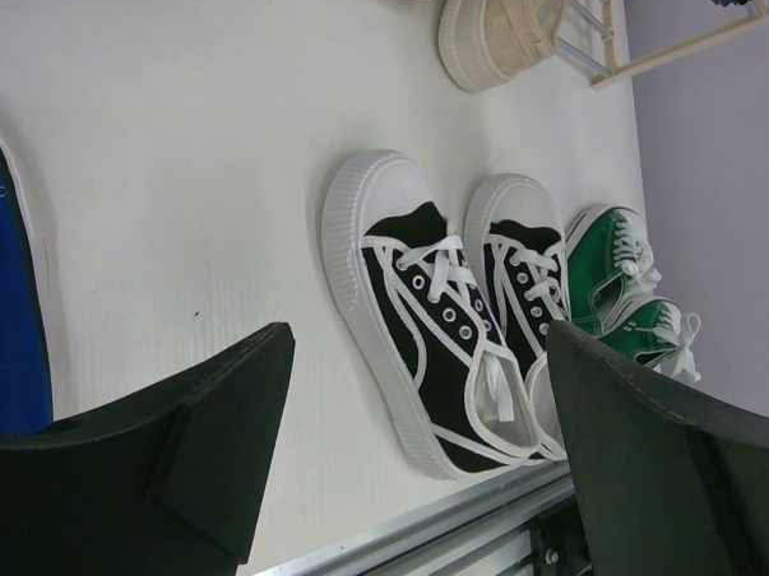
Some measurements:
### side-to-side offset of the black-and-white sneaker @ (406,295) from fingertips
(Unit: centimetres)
left by 0.8 cm

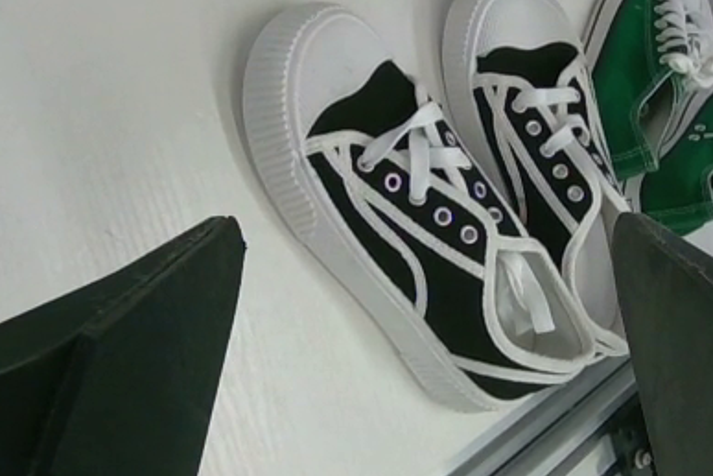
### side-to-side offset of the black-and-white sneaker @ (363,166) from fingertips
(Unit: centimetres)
left by 2.9 cm

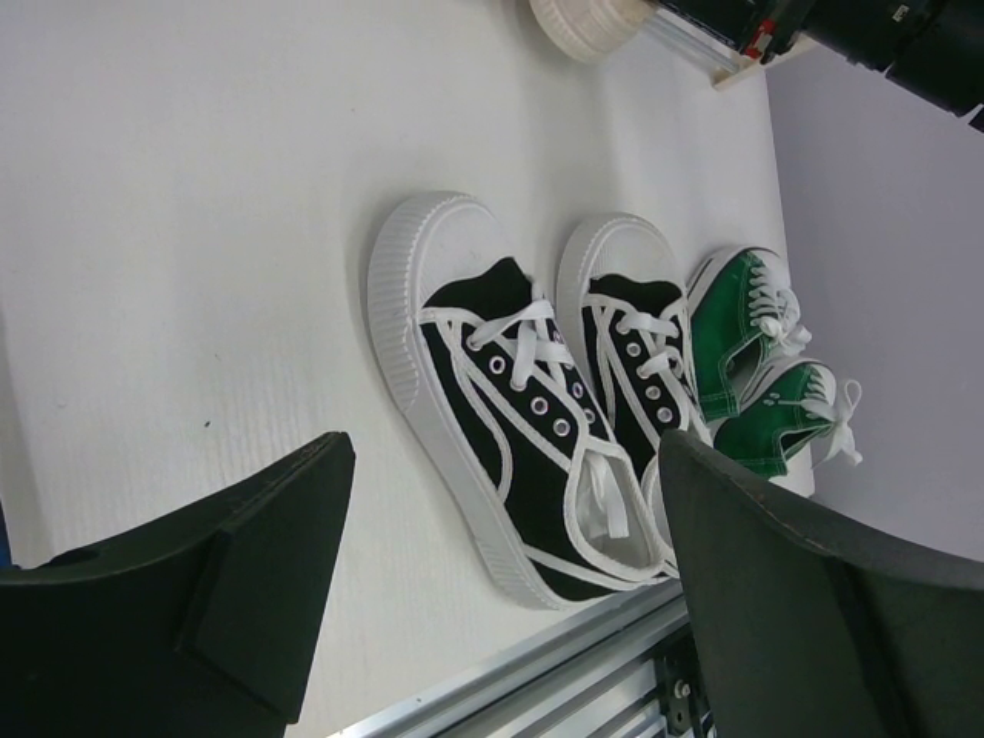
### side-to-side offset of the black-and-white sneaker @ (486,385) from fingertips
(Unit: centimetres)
left by 0.9 cm

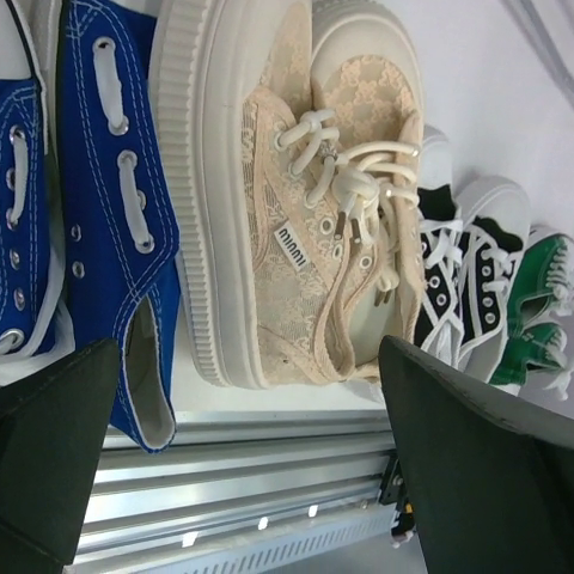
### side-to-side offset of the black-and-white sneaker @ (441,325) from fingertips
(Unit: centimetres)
right by 15.7 cm

